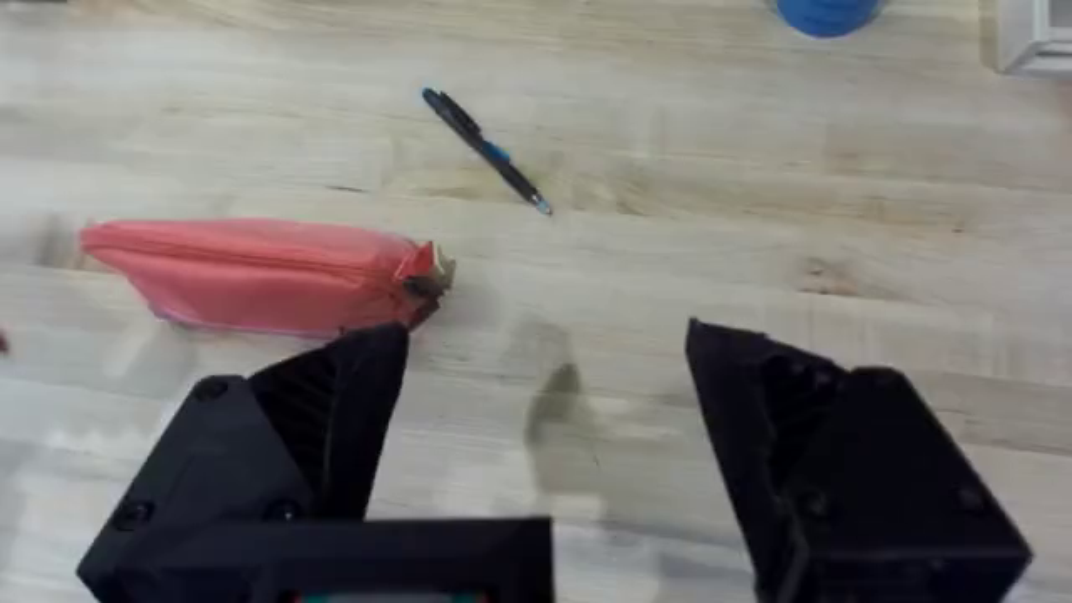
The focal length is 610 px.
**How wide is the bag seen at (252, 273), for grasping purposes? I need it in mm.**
Around 84 millimeters

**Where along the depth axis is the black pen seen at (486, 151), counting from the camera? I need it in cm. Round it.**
Around 48 centimeters

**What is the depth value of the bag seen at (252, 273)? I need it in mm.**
Around 393 millimeters

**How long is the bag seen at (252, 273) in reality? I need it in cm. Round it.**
Around 21 centimeters

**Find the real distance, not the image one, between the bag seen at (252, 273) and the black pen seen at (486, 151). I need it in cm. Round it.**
Around 19 centimeters

